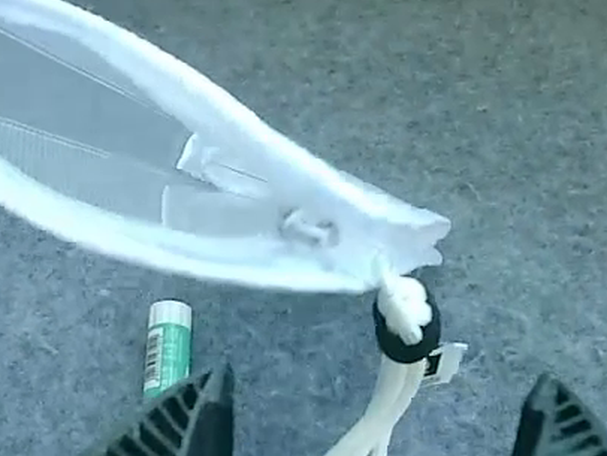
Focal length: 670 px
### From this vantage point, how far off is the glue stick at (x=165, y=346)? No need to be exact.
294mm

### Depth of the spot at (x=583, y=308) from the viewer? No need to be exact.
290mm

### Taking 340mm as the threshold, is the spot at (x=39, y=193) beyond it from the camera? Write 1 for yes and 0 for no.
0

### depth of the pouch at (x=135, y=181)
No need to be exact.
154mm

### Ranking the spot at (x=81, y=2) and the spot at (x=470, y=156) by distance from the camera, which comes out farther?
The spot at (x=81, y=2)

